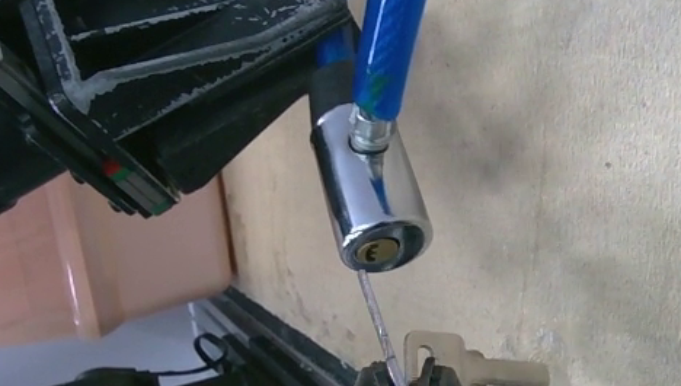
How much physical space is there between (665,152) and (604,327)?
0.158ft

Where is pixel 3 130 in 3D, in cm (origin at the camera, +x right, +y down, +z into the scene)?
(-10.3, -1.8, 21.2)

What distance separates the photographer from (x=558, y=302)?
0.17 metres

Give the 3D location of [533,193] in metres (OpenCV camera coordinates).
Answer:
(0.053, 0.000, 0.171)

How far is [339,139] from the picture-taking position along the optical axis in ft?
0.56

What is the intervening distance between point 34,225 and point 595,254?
40.5 centimetres

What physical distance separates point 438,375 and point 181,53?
0.394ft

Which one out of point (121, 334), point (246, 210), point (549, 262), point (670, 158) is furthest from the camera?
point (121, 334)

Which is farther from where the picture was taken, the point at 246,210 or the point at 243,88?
the point at 246,210

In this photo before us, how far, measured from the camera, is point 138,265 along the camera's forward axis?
0.48m

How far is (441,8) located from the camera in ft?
0.66

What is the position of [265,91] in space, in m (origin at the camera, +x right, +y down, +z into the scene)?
(-0.023, -0.032, 0.211)

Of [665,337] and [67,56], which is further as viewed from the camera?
[67,56]

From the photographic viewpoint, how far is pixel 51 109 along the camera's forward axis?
0.19 metres

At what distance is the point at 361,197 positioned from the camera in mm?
159

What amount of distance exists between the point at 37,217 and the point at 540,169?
387 millimetres

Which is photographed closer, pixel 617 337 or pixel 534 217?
pixel 617 337

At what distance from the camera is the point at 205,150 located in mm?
219

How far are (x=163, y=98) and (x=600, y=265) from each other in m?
0.13

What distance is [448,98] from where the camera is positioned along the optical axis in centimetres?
20.4

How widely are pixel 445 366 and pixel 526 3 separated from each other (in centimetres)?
9.5

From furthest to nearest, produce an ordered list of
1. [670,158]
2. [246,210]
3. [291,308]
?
[246,210], [291,308], [670,158]

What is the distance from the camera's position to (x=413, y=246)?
6.31 inches
